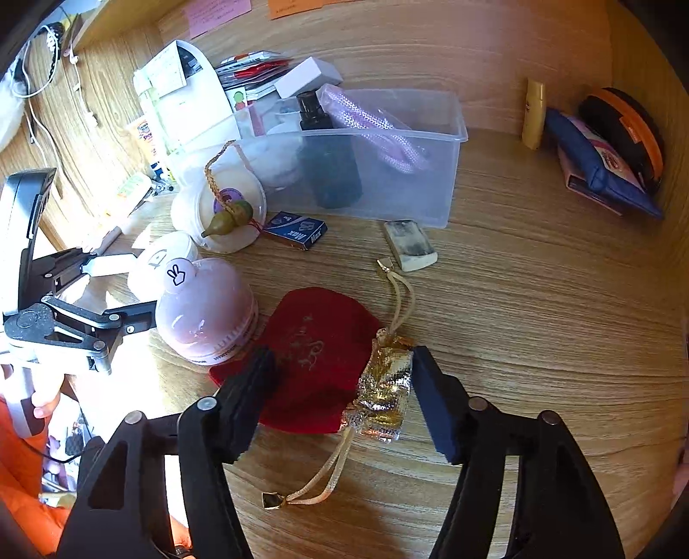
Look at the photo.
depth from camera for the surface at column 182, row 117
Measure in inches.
Its depth is about 12.0 inches.

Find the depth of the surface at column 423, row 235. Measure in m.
It's about 0.165 meters away.

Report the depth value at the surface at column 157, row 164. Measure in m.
Depth: 0.375 meters.

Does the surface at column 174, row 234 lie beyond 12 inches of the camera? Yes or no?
No

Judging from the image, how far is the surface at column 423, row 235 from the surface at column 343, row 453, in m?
Best guess: 0.136 meters.

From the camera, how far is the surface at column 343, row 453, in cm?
I'd say 10.2 centimeters.

